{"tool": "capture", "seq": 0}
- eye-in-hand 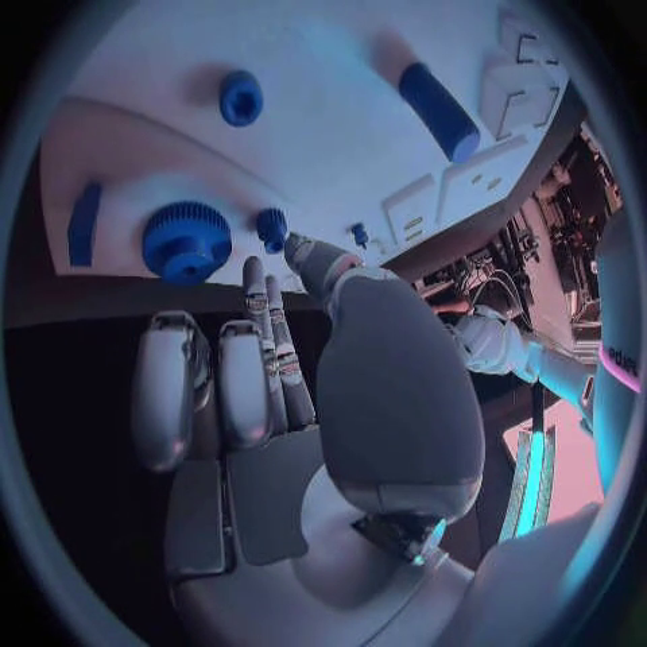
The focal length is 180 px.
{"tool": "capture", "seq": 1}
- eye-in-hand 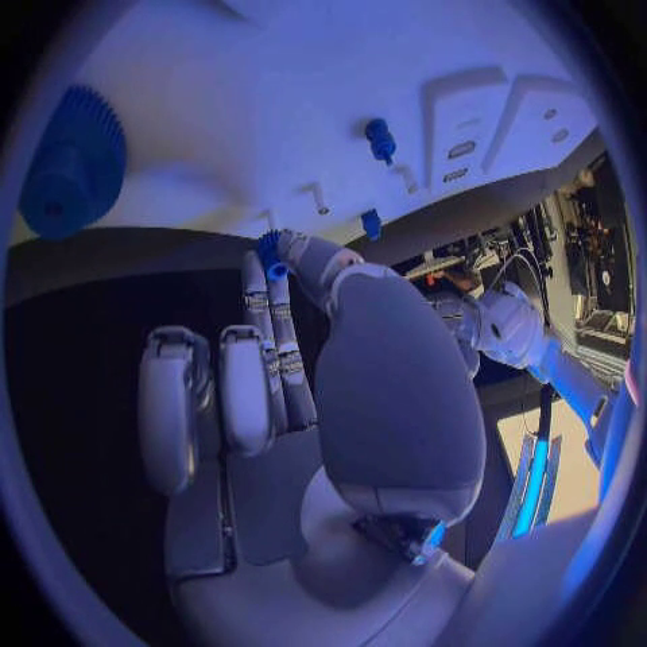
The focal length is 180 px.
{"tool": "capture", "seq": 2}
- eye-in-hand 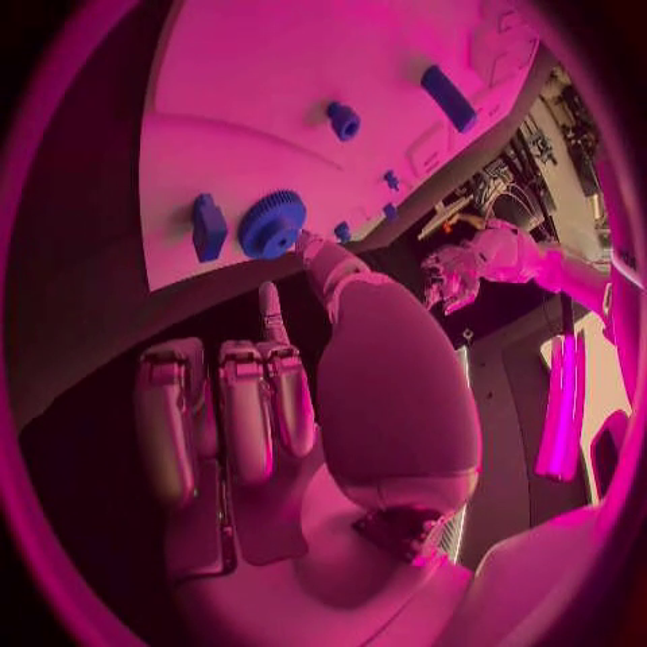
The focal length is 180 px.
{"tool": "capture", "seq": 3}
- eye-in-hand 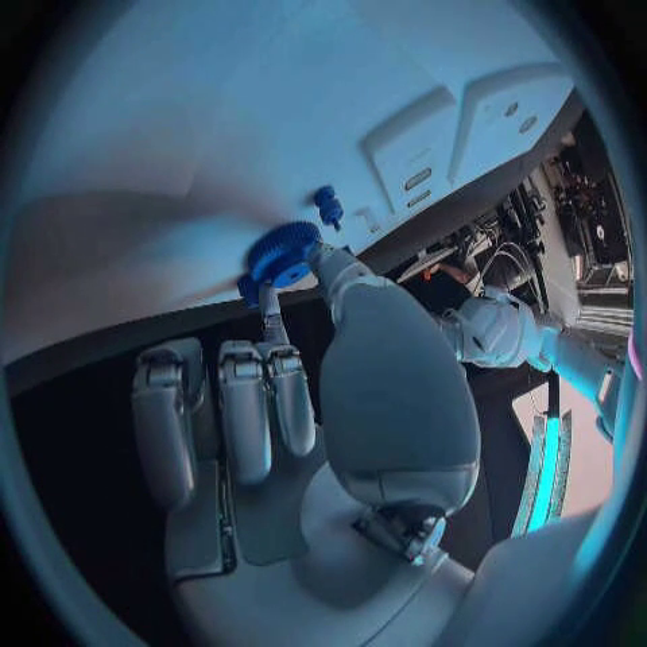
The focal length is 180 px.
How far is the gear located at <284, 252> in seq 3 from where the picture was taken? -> ~12.0 centimeters
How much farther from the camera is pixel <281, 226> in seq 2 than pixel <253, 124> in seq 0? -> 6.8 centimeters
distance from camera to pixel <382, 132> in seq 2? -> ~11.4 centimeters
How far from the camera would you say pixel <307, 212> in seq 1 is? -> ~15.0 centimeters
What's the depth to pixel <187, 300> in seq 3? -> ~12.2 centimeters
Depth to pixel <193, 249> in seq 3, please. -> ~8.5 centimeters
